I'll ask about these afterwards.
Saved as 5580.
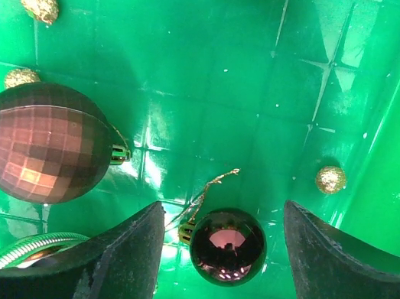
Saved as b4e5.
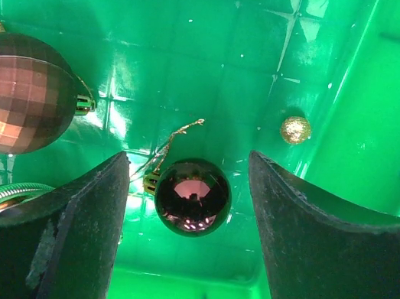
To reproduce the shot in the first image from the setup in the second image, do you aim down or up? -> up
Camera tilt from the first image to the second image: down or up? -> down
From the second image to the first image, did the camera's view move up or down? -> up
